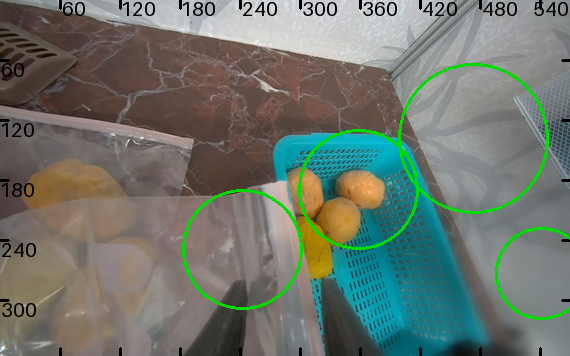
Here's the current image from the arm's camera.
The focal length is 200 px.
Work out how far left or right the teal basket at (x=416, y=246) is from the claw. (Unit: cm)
right 21.9
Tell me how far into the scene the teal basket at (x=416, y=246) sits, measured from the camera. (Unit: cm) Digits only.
32.9
